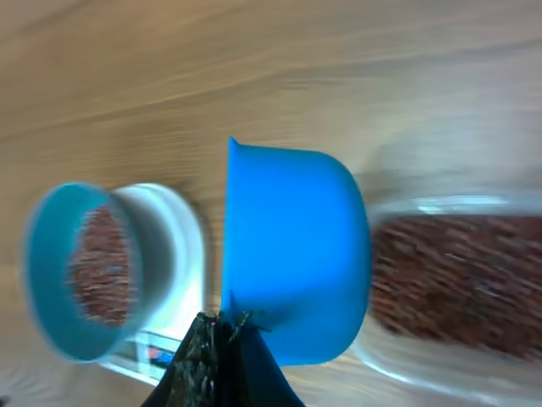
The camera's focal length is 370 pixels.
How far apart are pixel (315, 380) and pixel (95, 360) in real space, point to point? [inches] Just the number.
7.7
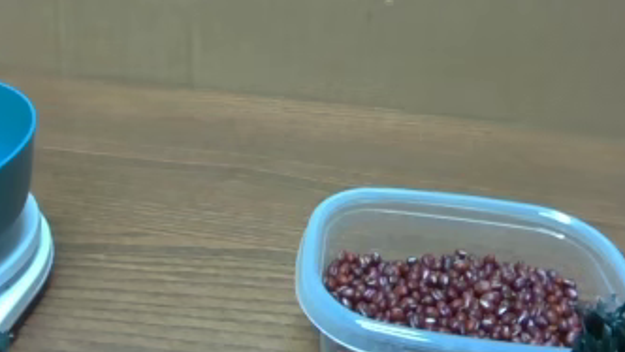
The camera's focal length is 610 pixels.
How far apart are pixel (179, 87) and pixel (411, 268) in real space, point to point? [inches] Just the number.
15.0
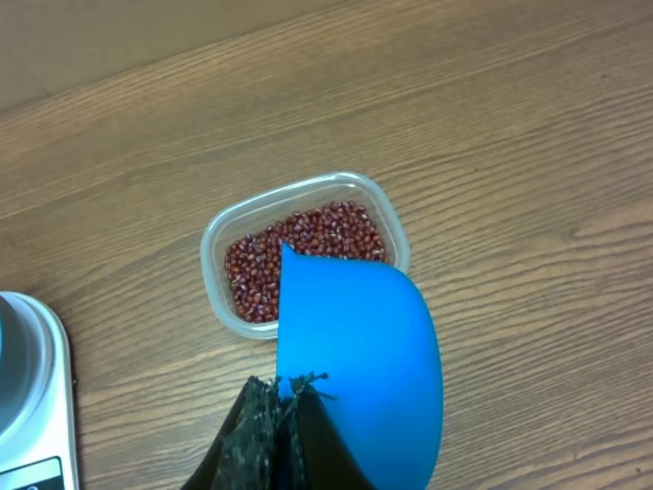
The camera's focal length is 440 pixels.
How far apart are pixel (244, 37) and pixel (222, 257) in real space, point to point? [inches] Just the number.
12.6
